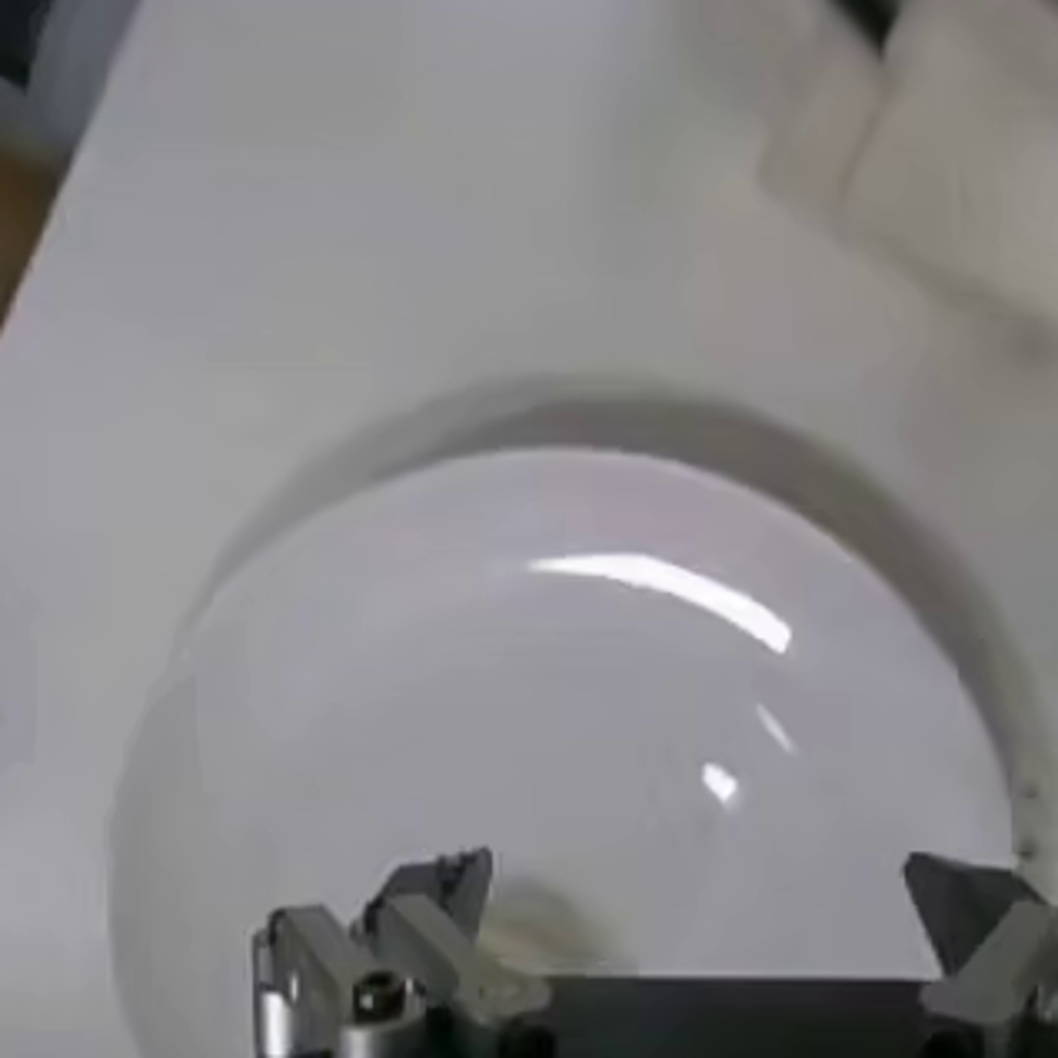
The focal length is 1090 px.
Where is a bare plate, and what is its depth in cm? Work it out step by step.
Position in the image: (573, 700)
Edge pixels: (114, 812), (958, 672)
Apparent size = √((958 - 114)² + (812 - 672)²) = 856 px
Actual size ≈ 28.8 cm
Depth = focal length × actual size / apparent size = 1090 × 28.8 / 856 = 36.7 cm
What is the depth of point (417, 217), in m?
0.368
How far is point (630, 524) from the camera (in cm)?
36.0
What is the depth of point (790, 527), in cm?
35.5
